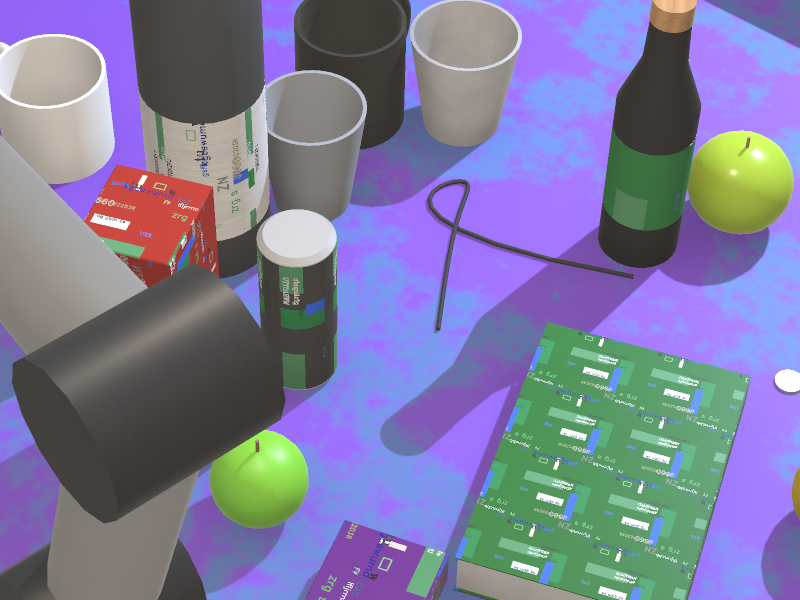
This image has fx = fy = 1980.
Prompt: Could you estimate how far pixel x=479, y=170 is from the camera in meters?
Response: 1.54

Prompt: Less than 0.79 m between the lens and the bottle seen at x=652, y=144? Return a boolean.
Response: false

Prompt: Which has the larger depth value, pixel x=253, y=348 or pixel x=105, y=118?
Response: pixel x=105, y=118

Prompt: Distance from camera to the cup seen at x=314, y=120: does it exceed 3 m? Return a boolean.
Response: false

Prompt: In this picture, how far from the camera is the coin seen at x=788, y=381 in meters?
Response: 1.40

